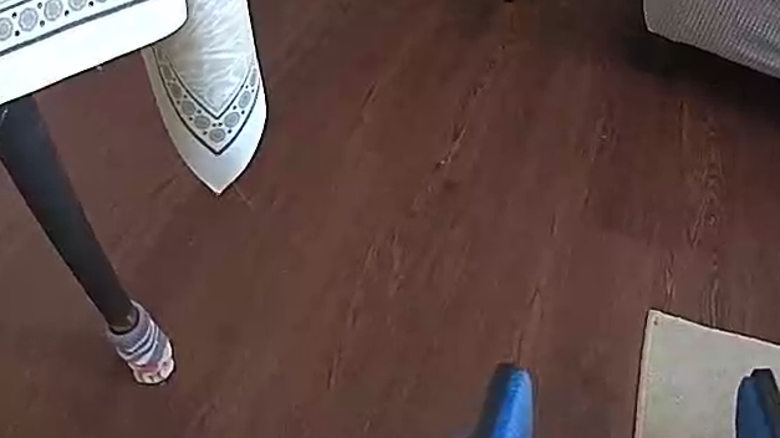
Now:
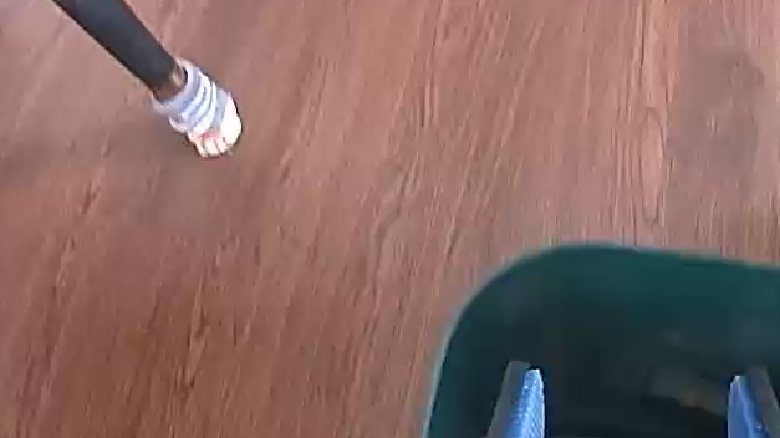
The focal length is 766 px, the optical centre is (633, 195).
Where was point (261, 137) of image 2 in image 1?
[192, 378]
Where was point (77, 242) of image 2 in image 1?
[19, 423]
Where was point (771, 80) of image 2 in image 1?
[624, 399]
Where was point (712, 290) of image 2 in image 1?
out of view
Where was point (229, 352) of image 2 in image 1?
out of view
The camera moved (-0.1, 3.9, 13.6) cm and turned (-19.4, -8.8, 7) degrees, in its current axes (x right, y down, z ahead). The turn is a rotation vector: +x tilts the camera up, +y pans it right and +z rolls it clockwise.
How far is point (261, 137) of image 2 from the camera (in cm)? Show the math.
In image 1: (192, 378)
Lens distortion: too large to triangulate
Depth by eye: about 59.6 cm
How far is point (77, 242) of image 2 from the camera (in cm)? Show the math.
In image 1: (19, 423)
Lens distortion: too large to triangulate
Depth by eye: about 52.3 cm
